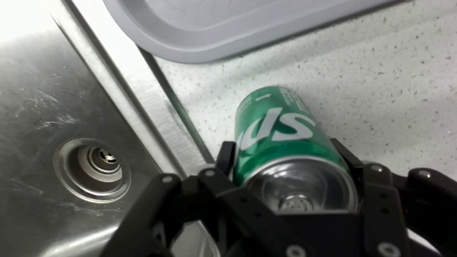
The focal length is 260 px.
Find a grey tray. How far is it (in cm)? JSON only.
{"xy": [192, 31], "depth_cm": 18.2}
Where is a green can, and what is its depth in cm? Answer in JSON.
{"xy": [291, 167], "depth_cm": 12.2}
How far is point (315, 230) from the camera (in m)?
0.086
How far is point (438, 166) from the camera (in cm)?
22.4
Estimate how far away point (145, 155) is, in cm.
39.3
